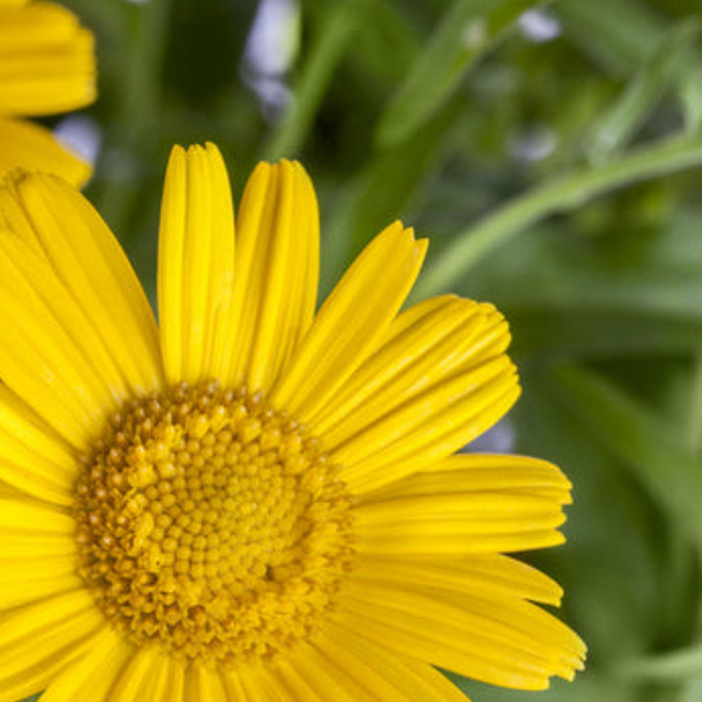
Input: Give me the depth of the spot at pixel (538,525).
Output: 15.5 centimetres
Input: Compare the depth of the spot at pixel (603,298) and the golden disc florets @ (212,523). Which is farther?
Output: the spot at pixel (603,298)
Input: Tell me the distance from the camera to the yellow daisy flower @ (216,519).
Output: 16.2 centimetres
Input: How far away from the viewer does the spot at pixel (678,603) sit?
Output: 23.3 centimetres
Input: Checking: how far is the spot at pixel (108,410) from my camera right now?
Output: 16.1 centimetres
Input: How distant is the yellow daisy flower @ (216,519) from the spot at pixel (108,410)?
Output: 1.0 centimetres
